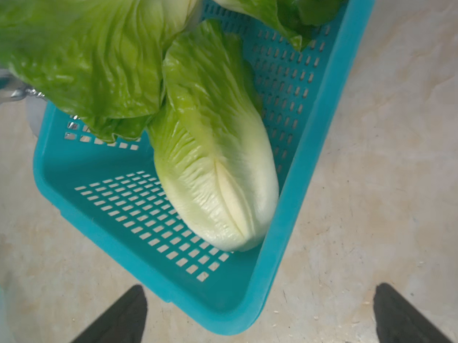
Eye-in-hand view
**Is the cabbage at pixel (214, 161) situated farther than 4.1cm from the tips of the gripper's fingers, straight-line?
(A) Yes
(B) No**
(A) Yes

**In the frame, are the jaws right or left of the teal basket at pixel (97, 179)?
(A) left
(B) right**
(B) right

